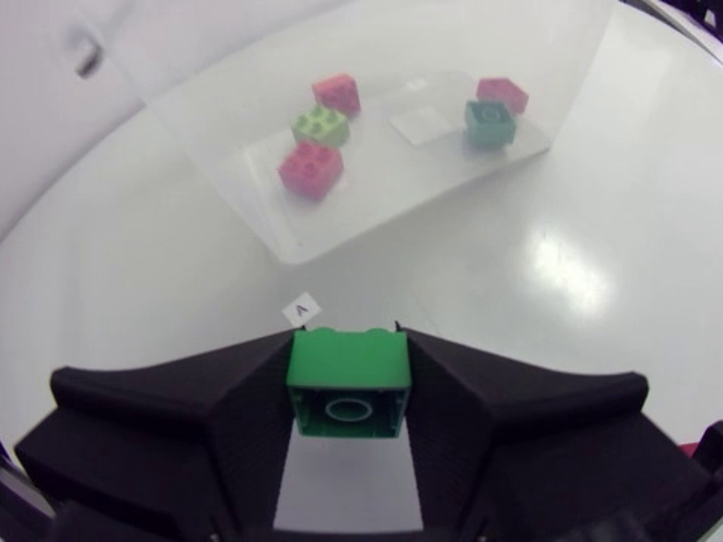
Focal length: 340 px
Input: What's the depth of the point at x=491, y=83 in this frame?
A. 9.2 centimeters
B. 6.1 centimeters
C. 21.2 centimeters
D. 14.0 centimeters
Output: D. 14.0 centimeters
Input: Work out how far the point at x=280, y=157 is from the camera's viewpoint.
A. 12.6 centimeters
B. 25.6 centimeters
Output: A. 12.6 centimeters
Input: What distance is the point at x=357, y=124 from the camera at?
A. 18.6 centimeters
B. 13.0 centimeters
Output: B. 13.0 centimeters
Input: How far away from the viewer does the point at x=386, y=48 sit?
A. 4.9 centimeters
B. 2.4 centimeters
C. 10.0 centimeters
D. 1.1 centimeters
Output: C. 10.0 centimeters
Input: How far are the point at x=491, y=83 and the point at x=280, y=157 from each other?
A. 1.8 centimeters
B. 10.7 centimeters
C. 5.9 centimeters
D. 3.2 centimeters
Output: B. 10.7 centimeters
